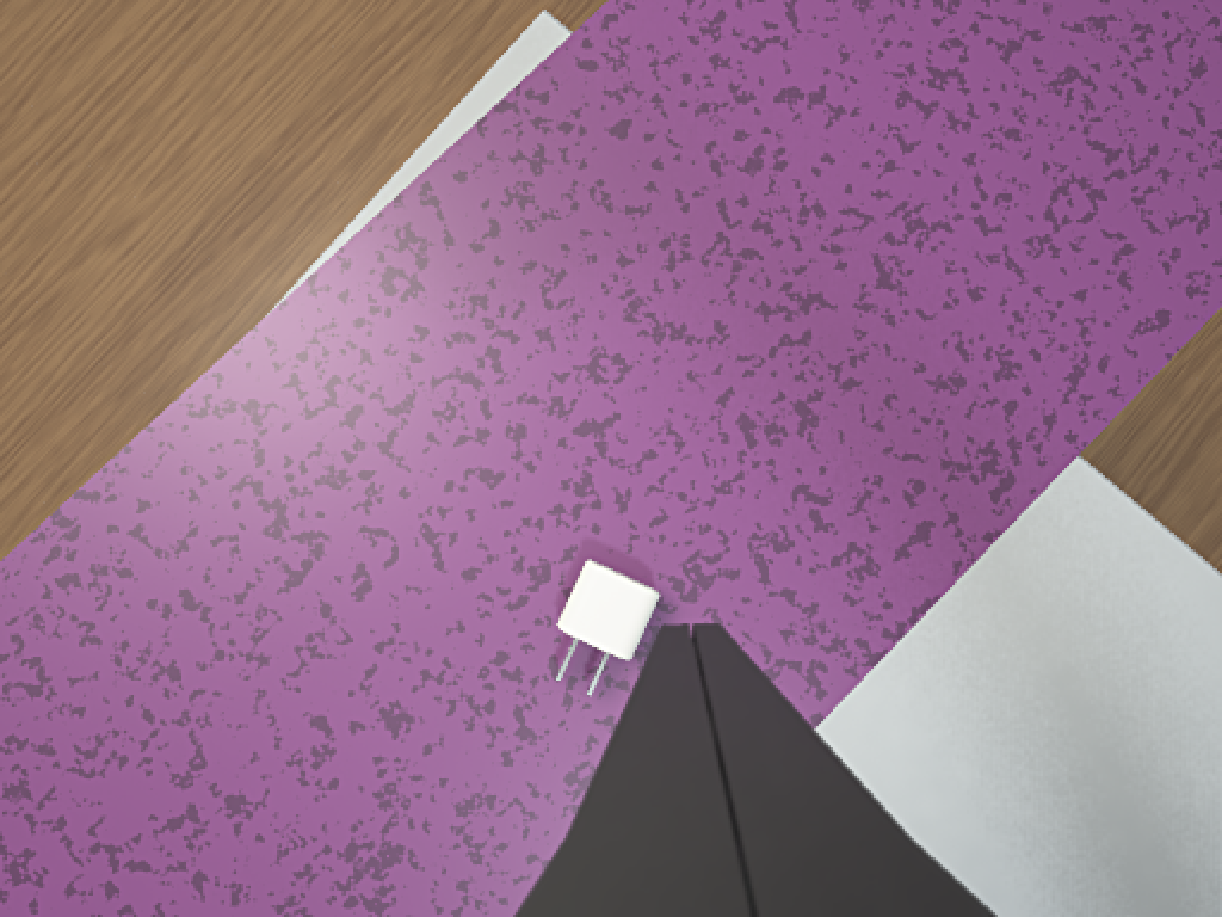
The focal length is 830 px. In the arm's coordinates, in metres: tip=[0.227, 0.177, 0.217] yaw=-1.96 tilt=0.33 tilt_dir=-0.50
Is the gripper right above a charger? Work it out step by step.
Charger: pixel (607, 614)
Spot straight below the gripper: (623, 563)
Offset right in the image: about -0.007 m
Offset up in the image: about -0.018 m
Image right, in the arm's axes = (cos(yaw), sin(yaw)) = (cos(-1.96), sin(-1.96)) = (-0.379, -0.925)
Image up, in the arm's axes = (-sin(yaw), cos(yaw)) = (0.925, -0.379)
Move = offset right * image right + offset up * image up = -0.007 * (-0.379, -0.925) + (-0.018) * (0.925, -0.379) = (-0.014, 0.013) m
Target = tip + move = (0.227, 0.177) + (-0.014, 0.013) = (0.213, 0.190) m
Length of the move = sqrt((-0.014)^2 + 0.013^2) = 0.019 m
Lined up (within 0.02 m)? 0.019 < 0.02, so yes
